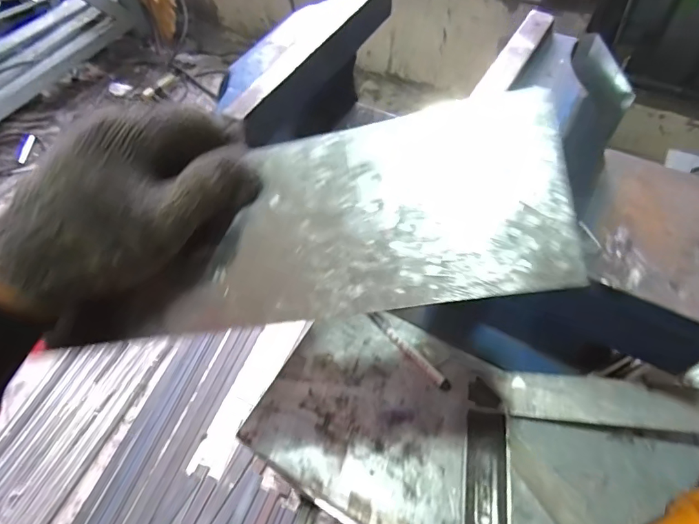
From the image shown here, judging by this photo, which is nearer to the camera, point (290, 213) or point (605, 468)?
point (290, 213)

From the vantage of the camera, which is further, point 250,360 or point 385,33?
point 385,33

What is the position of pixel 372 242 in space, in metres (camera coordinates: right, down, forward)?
(0.012, -0.010, 0.239)

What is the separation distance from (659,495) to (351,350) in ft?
1.08

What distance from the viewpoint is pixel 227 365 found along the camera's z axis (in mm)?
1084

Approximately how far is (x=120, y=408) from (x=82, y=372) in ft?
0.48

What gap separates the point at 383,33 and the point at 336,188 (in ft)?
4.76

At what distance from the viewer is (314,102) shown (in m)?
0.47

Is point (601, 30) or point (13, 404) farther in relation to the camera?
point (601, 30)

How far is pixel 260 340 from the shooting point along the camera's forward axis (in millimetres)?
1111

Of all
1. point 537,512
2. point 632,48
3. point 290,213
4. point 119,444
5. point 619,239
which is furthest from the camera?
point 632,48

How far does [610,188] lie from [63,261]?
41.4cm

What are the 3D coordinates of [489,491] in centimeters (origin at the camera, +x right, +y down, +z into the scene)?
(13.3, 21.9, 43.4)

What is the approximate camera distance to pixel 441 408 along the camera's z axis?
0.49m

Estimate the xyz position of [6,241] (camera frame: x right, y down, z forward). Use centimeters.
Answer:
(-16.0, -0.9, 21.2)

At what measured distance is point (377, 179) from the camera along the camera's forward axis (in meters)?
0.24

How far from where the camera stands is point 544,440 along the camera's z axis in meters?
0.47

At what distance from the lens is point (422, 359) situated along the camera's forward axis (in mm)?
514

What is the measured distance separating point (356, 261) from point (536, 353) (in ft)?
1.18

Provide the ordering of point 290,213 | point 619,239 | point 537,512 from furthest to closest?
1. point 537,512
2. point 619,239
3. point 290,213

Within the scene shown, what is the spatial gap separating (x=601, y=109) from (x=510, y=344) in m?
0.87

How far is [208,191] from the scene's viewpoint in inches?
9.39

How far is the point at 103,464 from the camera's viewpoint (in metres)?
0.98
